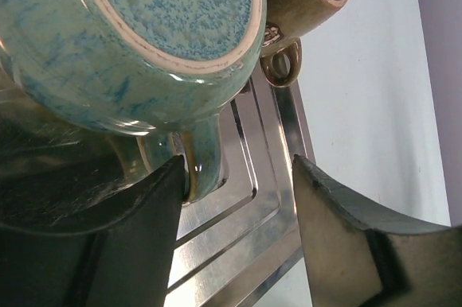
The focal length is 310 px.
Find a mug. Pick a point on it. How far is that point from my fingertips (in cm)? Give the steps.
Where the fingertips would meet: at (238, 164), depth ≈ 14.9 cm
Mug: at (129, 33), depth ≈ 8.1 cm
Forward = object depth - fingertip depth = 8.1 - 14.9 = -6.8 cm
Right of the fingertips ≈ -2.8 cm
Down from the fingertips ≈ -4.2 cm
Straight-line distance = √(forward² + right² + down²) = √((-6.8)² + (-2.8)² + (-4.2)²) = 8.5 cm
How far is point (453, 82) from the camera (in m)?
0.538
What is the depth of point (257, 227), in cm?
22.9
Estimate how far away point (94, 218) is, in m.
0.078
